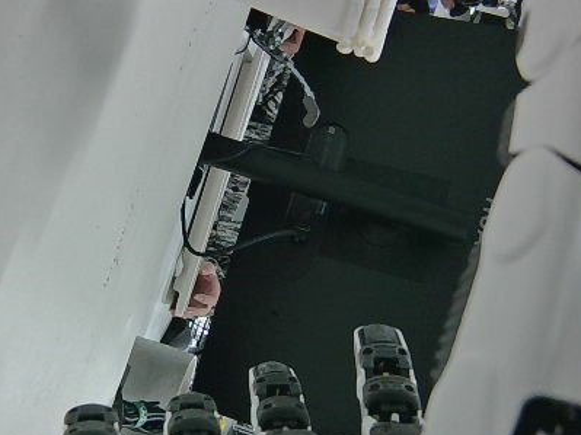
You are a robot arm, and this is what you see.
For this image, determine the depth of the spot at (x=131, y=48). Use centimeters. 30.5
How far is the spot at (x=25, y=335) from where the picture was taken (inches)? 11.6
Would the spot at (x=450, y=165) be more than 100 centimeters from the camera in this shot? No
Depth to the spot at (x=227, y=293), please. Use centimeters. 75.7
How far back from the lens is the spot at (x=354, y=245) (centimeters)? 71.8
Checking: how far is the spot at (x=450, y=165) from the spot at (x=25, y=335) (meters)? 0.517
